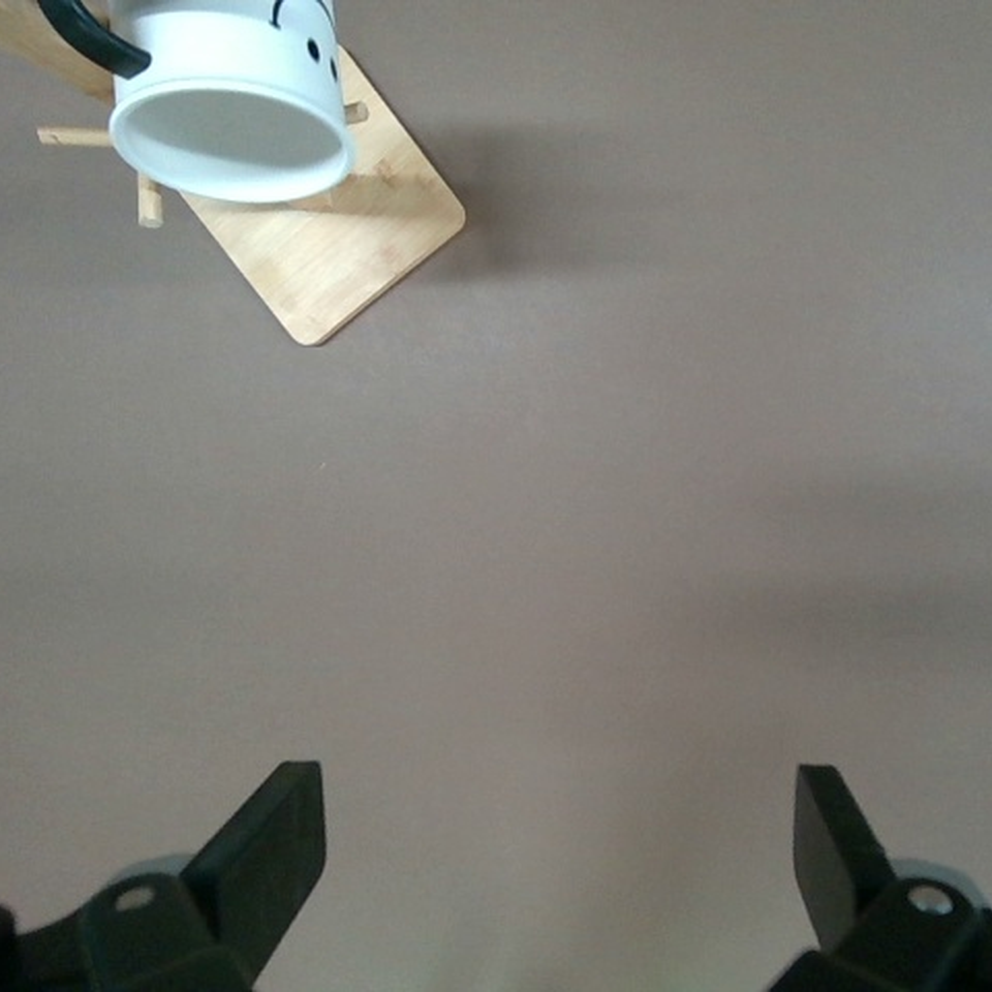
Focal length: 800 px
How far ahead, along the approach direction, is the handle from the gripper fingers in inches? A rough figure will do. Answer in a sentence.

The approach depth from the fingertips to the handle is about 6 inches.

do i go right to grab the handle? (yes/no)

No

Should the TCP slide left or right to align with the cup? Answer in a sentence.

In the photo, the cup is found to the left of the gripper.

